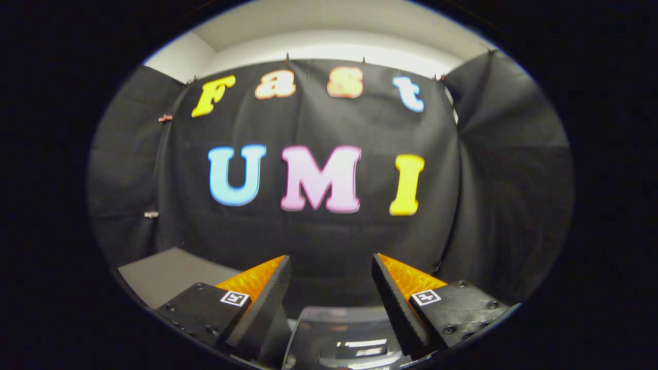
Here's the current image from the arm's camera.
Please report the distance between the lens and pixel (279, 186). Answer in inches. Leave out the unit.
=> 28.4
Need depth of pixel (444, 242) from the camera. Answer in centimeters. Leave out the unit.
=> 76.1
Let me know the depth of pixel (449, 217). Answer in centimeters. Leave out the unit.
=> 76.1
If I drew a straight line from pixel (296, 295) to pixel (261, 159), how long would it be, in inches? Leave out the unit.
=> 32.6
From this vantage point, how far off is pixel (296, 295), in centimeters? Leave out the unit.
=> 71.5
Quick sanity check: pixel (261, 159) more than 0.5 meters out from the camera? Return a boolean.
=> True
